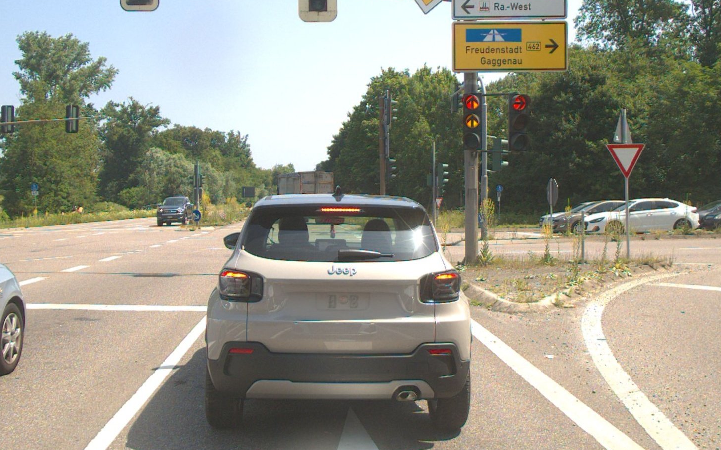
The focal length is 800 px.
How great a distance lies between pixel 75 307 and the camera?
36.2 feet

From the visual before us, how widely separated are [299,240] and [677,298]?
30.9 ft

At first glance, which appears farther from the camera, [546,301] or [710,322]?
[546,301]

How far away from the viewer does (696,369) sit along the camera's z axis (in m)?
7.58

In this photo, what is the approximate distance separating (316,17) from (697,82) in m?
49.4

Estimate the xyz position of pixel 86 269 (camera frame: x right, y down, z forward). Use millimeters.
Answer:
(-5838, 910, 17011)

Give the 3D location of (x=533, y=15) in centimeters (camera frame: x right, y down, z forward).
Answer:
(361, -417, 1673)

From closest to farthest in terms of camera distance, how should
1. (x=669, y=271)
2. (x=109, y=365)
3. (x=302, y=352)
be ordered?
(x=302, y=352) < (x=109, y=365) < (x=669, y=271)

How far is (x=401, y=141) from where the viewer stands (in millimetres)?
70526

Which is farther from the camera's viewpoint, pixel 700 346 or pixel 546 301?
pixel 546 301

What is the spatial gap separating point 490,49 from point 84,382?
12.2 meters

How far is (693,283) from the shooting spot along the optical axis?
1481 cm

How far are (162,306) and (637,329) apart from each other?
20.8 feet

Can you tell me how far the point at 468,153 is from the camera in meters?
64.2

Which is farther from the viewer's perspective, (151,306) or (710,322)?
(151,306)

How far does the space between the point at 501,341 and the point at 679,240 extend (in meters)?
19.8

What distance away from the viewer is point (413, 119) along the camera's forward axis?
2808 inches

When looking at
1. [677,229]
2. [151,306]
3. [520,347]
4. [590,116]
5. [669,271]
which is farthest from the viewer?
[590,116]

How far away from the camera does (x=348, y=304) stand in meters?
5.01

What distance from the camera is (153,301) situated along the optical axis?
38.9ft

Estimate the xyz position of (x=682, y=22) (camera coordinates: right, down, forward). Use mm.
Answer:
(29473, -17644, 73624)

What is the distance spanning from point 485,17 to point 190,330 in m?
10.2

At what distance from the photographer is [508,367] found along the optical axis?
24.0 feet
